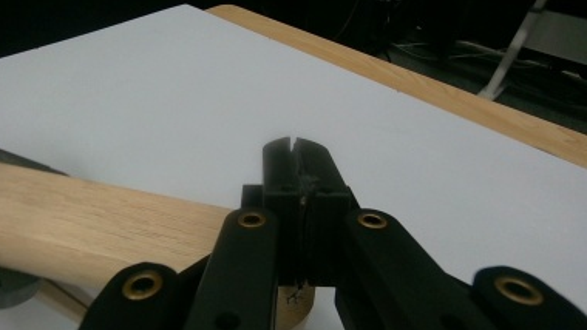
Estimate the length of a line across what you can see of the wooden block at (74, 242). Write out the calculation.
Real size: about 3.4 cm
Opposite edges: (67, 282), (87, 181)
Size in the image = sqrt((87 - 67)^2 + (282 - 181)^2) = 103 px
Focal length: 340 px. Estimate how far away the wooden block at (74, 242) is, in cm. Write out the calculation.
Distance from the camera = focal length * real size / size in the image = 340 * 3.4 / 103 = 11.2 cm
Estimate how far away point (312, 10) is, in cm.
145.9
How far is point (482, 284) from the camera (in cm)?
5.5
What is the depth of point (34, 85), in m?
0.378
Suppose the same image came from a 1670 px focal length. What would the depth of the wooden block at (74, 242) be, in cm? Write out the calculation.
Distance from the camera = focal length * real size / size in the image = 1670 * 3.4 / 103 = 55.1 cm
